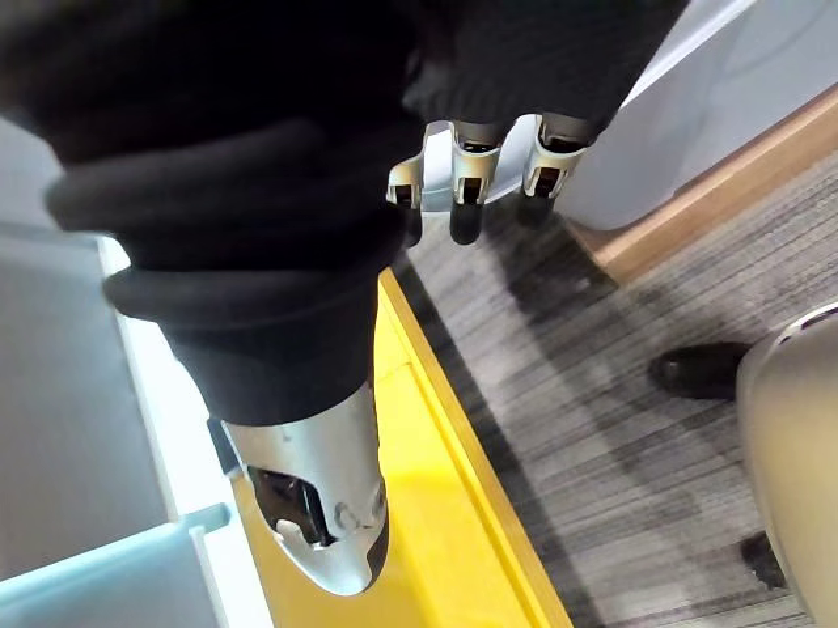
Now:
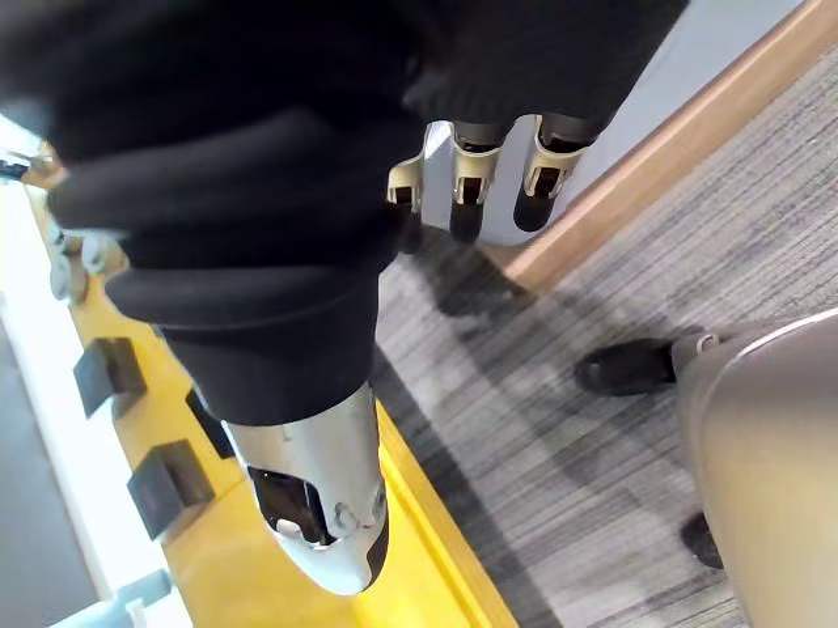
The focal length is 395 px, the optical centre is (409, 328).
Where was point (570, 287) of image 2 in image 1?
[657, 279]
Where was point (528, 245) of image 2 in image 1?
[623, 231]
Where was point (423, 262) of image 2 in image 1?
[499, 241]
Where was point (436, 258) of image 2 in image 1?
[512, 239]
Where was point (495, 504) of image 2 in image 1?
[545, 489]
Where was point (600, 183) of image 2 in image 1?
[715, 172]
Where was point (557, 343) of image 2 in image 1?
[633, 337]
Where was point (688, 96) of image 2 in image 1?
[825, 86]
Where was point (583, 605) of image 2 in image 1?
[624, 599]
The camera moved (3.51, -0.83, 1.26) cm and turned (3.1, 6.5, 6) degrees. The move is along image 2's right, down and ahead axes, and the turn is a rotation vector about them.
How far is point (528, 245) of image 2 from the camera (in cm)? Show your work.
Same point in image 1: (623, 231)
Lens distortion: small
Without the rotation = (623, 231) rotated by (-3.1, -6.5, -6) degrees = (557, 240)
Parallax in x = 557 − 528 = 29 px
Pixels from centre = 557 − 409 = 148 px
Depth = (focal length × move right − pixels from centre × move ahead) ÷ parallax = (395 × 3.51 − 148 × 1.26) ÷ 29 = (1386.45 − 186.48) ÷ 29 = 1199.97 ÷ 29 = 41.4 cm
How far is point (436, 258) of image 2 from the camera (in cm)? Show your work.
Same point in image 1: (512, 239)
Lens distortion: small
Without the rotation = (512, 239) rotated by (-3.1, -6.5, -6) degrees = (456, 255)
Parallax in x = 456 − 436 = 20 px
Pixels from centre = 456 − 409 = 47 px
Depth = (focal length × move right − pixels from centre × move ahead) ÷ parallax = (395 × 3.51 − 47 × 1.26) ÷ 20 = (1386.45 − 59.22) ÷ 20 = 1327.23 ÷ 20 = 66.4 cm
